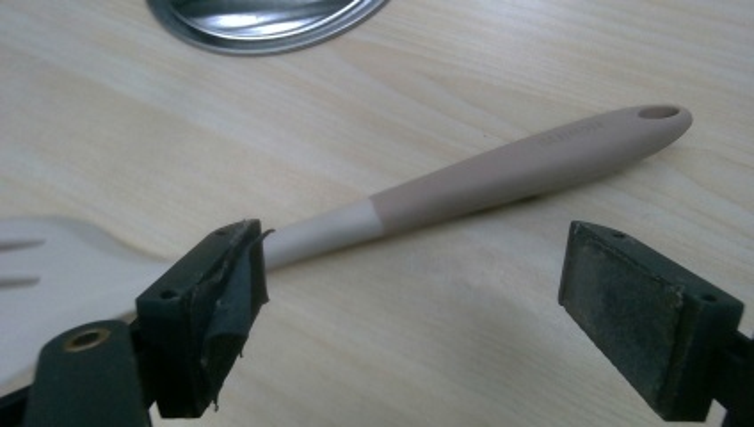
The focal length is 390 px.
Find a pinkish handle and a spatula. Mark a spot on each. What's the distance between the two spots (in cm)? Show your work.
Pinkish handle: at (543, 161), depth ≈ 13.9 cm
Spatula: at (463, 182), depth ≈ 14.2 cm
Difference across the image ≈ 2.9 cm
Depth difference = 14.2 - 13.9 = 0.3 cm
Total distance = √(difference across the image² + depth difference²) = √(2.9² + 0.3²) = 2.9 cm
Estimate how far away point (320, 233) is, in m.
0.147
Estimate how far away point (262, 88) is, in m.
0.178
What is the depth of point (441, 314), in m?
0.139
